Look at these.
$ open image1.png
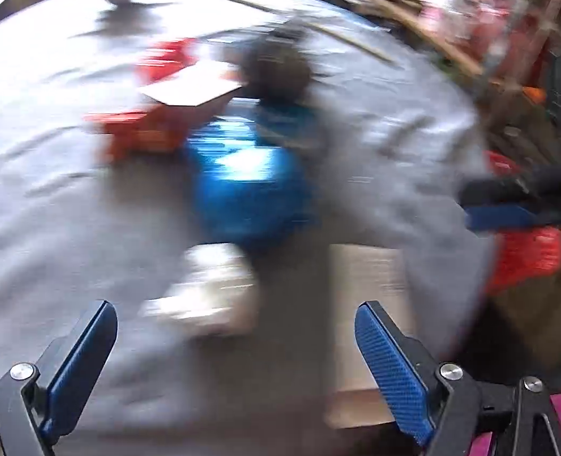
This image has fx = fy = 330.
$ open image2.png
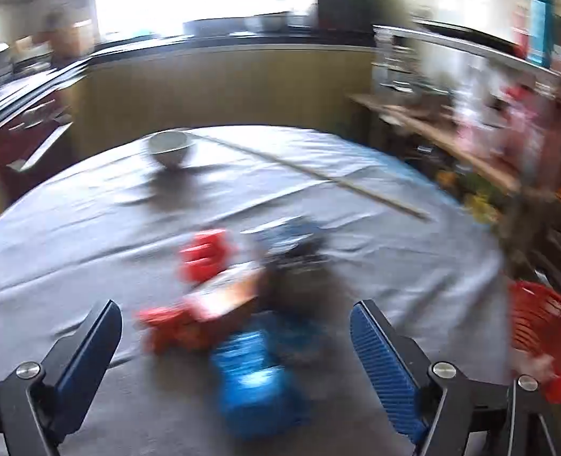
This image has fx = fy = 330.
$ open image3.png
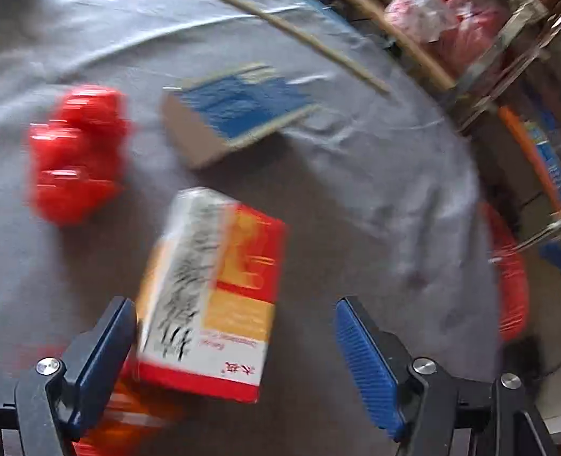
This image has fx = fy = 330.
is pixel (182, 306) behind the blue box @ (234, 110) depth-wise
No

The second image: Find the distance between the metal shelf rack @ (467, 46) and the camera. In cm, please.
66

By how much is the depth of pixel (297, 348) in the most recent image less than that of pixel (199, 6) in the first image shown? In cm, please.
27

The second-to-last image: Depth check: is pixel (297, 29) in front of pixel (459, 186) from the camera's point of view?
No

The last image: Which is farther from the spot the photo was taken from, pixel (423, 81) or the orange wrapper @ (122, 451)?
pixel (423, 81)

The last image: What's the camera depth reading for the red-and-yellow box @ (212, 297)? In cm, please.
12

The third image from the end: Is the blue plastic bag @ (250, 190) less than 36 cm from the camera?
Yes

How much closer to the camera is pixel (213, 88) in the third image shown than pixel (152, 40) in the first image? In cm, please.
18

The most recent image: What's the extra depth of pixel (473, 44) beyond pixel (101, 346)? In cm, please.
50

